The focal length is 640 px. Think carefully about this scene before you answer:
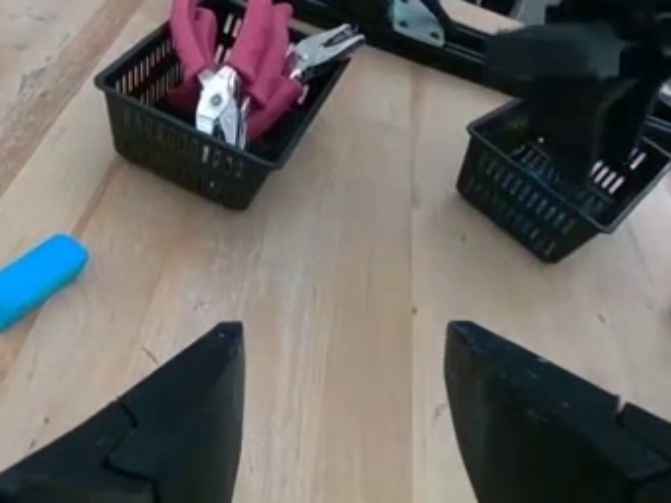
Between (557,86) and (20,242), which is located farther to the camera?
(557,86)

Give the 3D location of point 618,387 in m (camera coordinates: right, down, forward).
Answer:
(0.166, 0.080, 0.395)

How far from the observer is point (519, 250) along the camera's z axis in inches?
17.88

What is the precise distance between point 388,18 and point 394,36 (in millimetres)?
17

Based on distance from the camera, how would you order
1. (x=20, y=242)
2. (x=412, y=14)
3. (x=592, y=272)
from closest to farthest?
(x=20, y=242) < (x=592, y=272) < (x=412, y=14)

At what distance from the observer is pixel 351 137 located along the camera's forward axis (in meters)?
0.479

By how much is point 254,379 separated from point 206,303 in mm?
48

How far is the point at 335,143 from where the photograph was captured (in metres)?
0.466

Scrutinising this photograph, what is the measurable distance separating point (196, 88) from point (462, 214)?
0.204 meters

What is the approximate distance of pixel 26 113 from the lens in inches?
14.65

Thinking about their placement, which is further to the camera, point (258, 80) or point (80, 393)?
point (258, 80)

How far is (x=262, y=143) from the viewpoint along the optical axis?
1.319 ft

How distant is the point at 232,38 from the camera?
429 mm

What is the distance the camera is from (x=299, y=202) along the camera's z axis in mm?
407

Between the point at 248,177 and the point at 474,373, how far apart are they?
10.70 inches

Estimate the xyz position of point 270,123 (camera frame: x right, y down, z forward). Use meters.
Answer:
(-0.042, -0.080, 0.399)

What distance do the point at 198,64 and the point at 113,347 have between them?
0.575ft

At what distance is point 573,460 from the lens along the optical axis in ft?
0.231

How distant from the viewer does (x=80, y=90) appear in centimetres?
40.5

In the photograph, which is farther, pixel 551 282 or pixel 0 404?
pixel 551 282

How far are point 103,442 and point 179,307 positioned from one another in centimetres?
26.3

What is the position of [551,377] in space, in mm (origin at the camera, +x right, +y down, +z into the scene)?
(27, 16, 85)

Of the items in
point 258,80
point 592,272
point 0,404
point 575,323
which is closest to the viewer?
point 0,404
